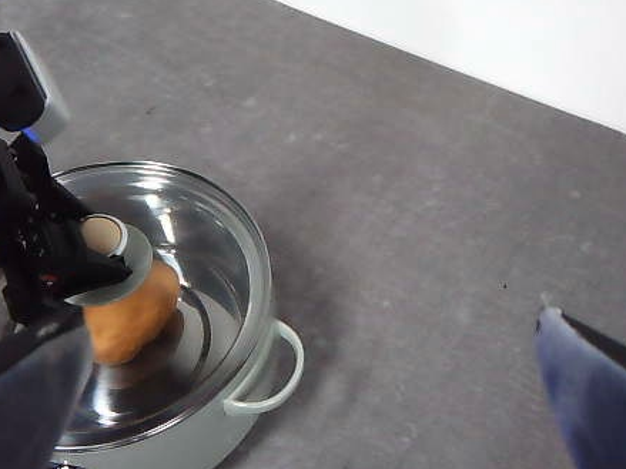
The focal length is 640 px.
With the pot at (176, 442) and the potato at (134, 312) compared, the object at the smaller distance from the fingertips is the pot.
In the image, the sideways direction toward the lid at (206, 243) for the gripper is left.
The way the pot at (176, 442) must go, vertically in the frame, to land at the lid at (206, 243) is up.
